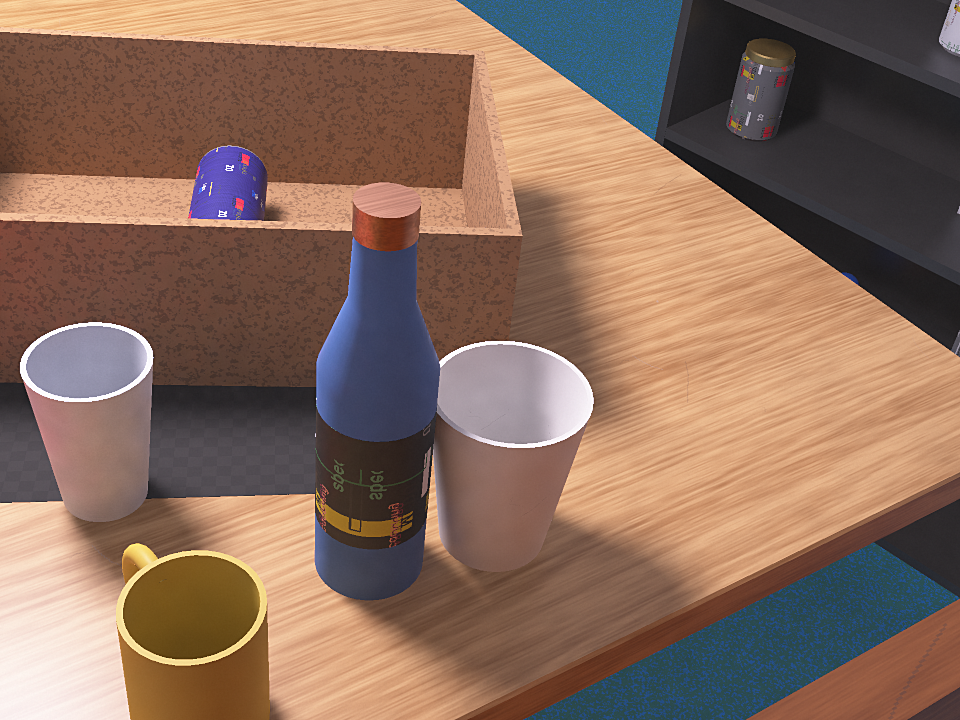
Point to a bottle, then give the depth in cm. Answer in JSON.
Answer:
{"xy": [376, 408], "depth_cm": 56.8}

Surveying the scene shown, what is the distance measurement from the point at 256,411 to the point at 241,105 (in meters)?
0.286

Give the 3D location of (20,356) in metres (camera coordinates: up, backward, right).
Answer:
(0.002, -0.751, -0.284)

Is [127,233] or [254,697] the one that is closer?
[254,697]

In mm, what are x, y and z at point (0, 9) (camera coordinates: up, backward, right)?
(343, -1190, -469)

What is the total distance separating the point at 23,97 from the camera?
91.2cm

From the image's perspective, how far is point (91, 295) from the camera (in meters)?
0.728

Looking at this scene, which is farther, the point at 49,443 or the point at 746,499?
the point at 746,499

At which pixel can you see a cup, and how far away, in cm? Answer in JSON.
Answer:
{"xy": [500, 478], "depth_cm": 61.9}

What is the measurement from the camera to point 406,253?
1.767 feet

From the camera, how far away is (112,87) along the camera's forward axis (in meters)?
0.914

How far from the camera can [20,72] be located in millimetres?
900

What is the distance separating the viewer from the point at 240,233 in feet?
2.328

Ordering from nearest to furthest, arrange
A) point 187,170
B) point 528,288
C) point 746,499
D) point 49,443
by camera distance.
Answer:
point 49,443, point 746,499, point 528,288, point 187,170

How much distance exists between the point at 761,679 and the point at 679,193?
3.202 feet

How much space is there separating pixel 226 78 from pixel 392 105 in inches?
4.99

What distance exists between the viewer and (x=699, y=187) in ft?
3.410

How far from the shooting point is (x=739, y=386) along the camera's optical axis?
82.8 cm

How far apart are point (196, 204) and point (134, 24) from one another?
0.424m
